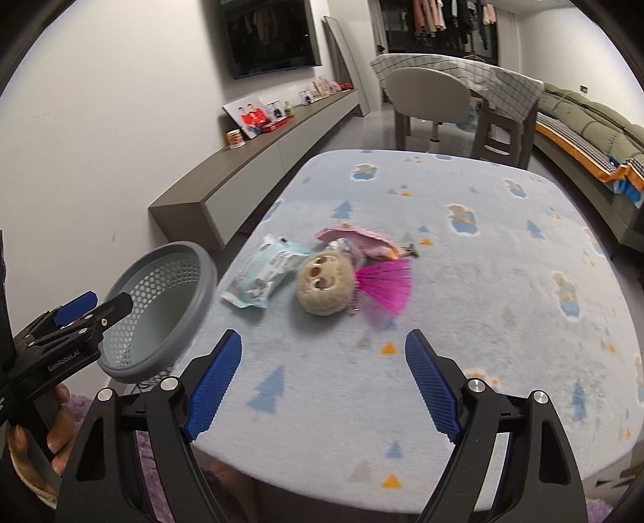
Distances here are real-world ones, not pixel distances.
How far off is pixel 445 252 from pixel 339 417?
249 mm

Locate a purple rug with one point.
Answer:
(81, 406)

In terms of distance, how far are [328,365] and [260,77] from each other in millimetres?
1705

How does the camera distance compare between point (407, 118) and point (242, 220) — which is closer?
point (242, 220)

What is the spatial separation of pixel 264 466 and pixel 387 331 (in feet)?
0.60

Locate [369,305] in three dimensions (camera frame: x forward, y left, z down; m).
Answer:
(0.274, -0.052, 0.035)

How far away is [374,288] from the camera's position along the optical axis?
268 mm

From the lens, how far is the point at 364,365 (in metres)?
0.23

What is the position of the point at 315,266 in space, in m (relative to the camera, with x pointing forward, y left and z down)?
(0.270, 0.008, -0.009)

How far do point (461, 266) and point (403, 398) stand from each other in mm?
189

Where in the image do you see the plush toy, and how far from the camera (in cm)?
(324, 288), 24.9 cm

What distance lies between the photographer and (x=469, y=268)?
285 mm

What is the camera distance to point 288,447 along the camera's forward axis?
0.593 ft

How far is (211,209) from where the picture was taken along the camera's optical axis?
71.2cm

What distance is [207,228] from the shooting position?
744mm

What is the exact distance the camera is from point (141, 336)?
39.6 centimetres

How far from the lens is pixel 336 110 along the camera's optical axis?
1715mm

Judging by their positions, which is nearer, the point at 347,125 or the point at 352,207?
the point at 352,207

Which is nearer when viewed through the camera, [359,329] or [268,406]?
[268,406]
